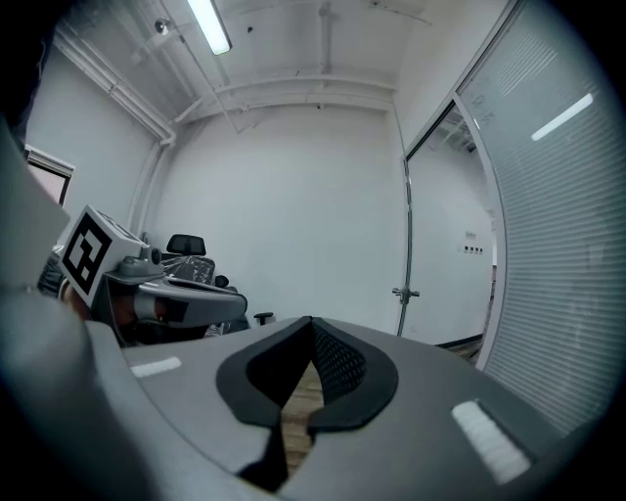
Camera distance of the spot at pixel (310, 294)? No need to be exact. Spell it out. -> one hundred forty-eight centimetres
how far away is the spot at pixel (304, 136) from the spot at pixel (371, 242)
No need to be exact. Spell it out. -> one hundred fifty-nine centimetres
i need the depth for the spot at pixel (371, 242)
No need to be exact. Spell it out. -> one hundred fifty centimetres
